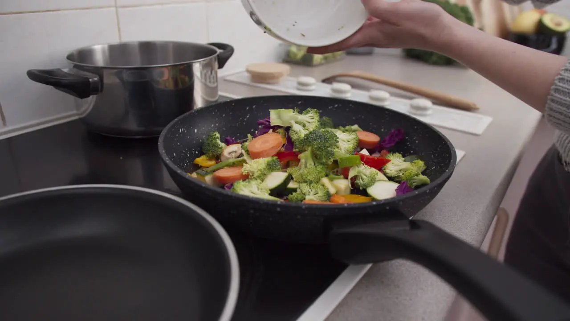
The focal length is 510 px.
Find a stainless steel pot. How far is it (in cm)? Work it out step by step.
Position in the image: (138, 84)
Endpoints: (30, 79), (217, 75)
Size in pixels = sqrt((217 - 30)^2 + (79 - 75)^2) = 187 px
True size: about 23.3 cm
Distance = focal length * true size / size in pixels = 510 * 23.3 / 187 = 63.5 cm
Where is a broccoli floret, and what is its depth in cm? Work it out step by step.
Position in the image: (252, 189)
Endpoints: (234, 184), (280, 199)
Size in pixels = sqrt((280 - 234)^2 + (199 - 184)^2) = 48 px
True size: about 4.5 cm
Distance = focal length * true size / size in pixels = 510 * 4.5 / 48 = 47.8 cm
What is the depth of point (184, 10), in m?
0.864
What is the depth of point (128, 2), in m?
0.760
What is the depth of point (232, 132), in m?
0.627
